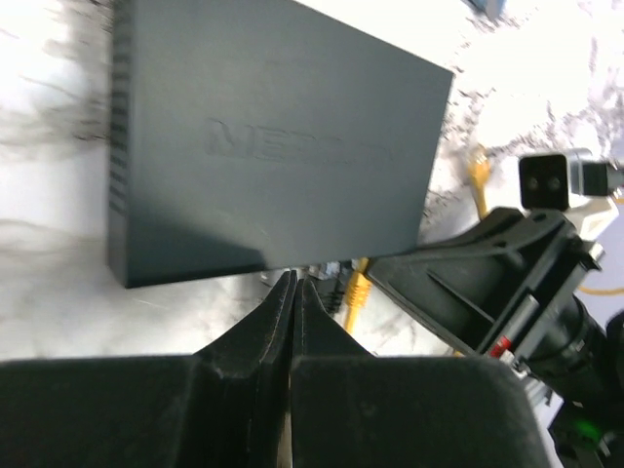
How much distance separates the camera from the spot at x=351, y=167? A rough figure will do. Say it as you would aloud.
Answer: seventeen centimetres
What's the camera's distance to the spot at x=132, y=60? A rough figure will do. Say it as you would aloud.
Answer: ten centimetres
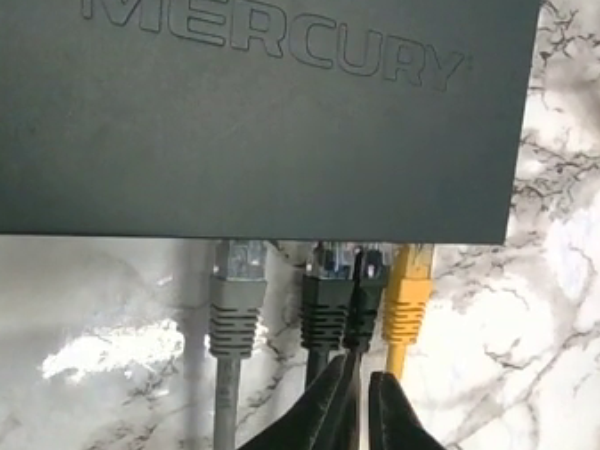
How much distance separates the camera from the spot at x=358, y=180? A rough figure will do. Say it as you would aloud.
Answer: nineteen centimetres
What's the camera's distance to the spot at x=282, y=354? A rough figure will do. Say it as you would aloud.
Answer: twenty-two centimetres
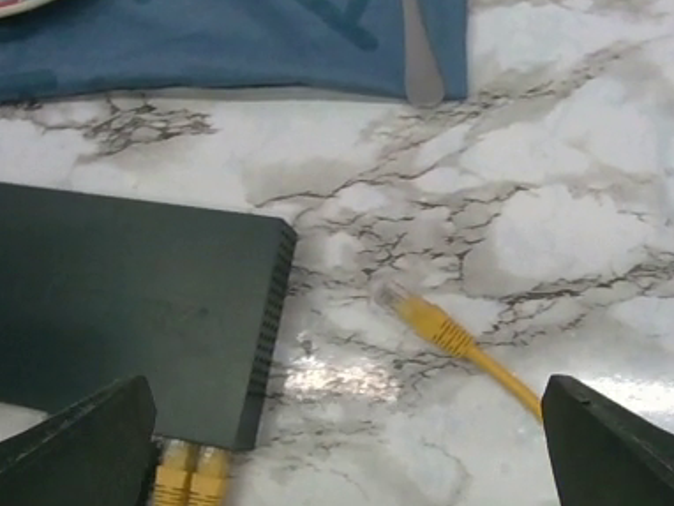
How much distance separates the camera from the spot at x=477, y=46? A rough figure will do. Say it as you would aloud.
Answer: thirty-three centimetres
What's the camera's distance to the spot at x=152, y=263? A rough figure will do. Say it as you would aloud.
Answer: thirty centimetres
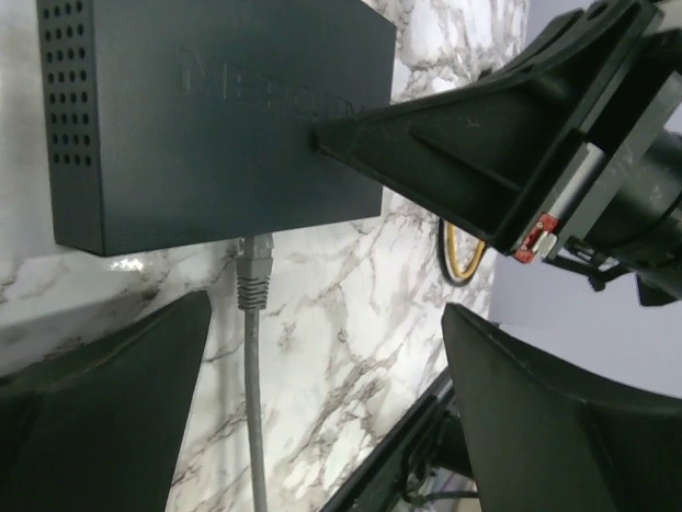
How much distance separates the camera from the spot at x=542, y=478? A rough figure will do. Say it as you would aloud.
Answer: seven centimetres
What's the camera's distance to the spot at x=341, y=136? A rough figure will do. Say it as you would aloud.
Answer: seventeen centimetres
